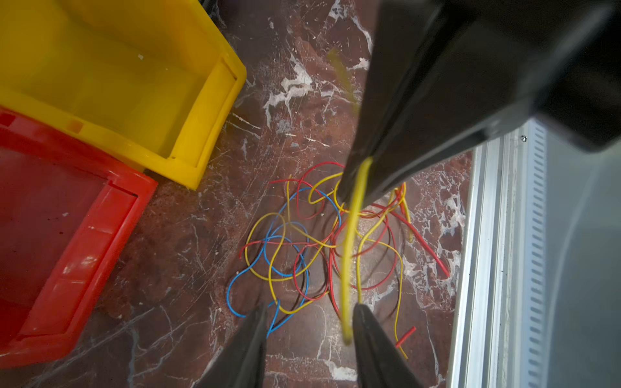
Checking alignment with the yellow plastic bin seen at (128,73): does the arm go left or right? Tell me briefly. Hmm, left.
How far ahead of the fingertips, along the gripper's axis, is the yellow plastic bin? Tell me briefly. About 0.174 metres.
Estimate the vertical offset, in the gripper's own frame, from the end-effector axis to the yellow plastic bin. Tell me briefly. Jog 0.090 metres up.
